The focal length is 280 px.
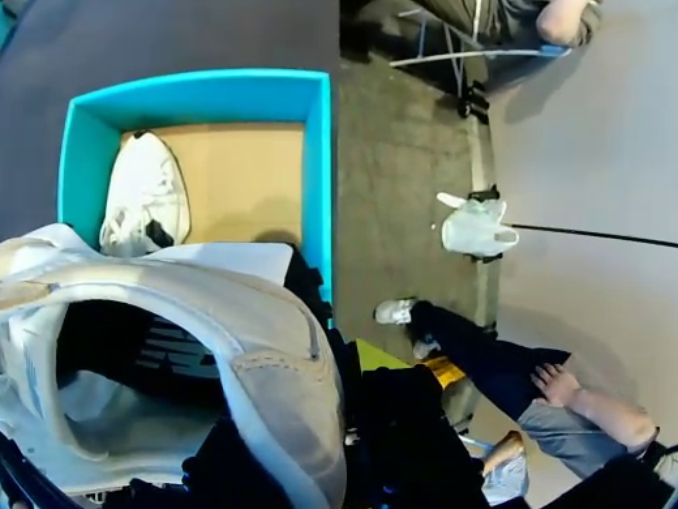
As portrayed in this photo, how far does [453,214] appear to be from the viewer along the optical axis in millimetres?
1325

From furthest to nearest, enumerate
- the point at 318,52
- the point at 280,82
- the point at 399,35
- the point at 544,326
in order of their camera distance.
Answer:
the point at 399,35 > the point at 544,326 > the point at 318,52 > the point at 280,82

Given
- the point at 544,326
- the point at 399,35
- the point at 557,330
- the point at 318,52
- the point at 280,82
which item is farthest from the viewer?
the point at 399,35

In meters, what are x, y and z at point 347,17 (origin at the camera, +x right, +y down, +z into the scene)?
(0.051, -1.220, 1.031)

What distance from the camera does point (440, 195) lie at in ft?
4.32

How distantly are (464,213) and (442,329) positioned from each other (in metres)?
0.59

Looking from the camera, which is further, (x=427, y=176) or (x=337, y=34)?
(x=427, y=176)

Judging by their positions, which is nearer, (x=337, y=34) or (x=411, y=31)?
(x=337, y=34)

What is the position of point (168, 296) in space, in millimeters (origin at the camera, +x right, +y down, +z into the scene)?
(-50, 13, 69)

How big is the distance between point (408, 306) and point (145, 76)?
131.3 cm

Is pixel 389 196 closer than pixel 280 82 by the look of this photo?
No

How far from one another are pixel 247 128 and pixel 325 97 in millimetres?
159

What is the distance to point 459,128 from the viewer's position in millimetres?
1301

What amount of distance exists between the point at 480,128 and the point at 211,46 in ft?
4.87

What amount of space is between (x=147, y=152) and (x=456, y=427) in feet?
7.77

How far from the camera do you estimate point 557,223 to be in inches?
36.37

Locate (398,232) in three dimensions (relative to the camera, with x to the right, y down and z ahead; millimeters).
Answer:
(281, -101, 1280)

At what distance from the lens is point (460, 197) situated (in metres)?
1.36

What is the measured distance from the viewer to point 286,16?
323 millimetres

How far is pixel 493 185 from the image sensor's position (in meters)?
1.32

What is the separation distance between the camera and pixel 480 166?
1.35m

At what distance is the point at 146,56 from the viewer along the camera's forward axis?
0.27 metres

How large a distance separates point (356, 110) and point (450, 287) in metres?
1.04
